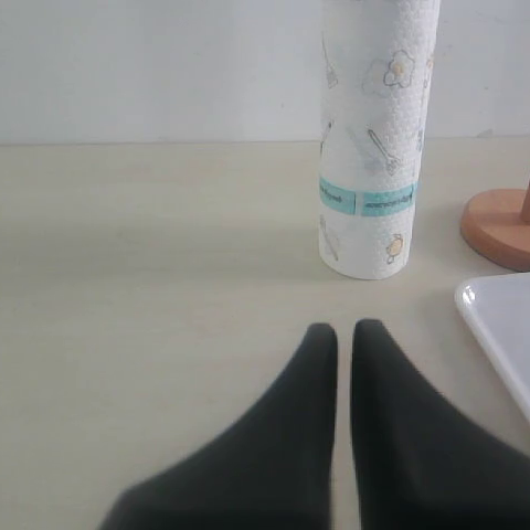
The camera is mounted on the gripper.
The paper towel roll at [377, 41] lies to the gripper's right.
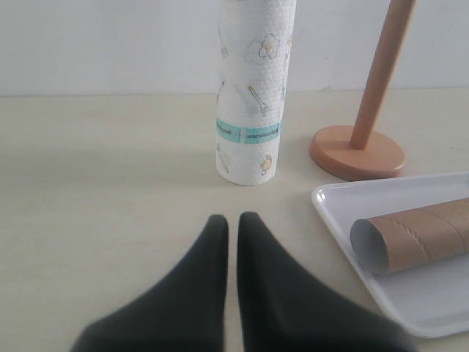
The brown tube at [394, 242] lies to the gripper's right.
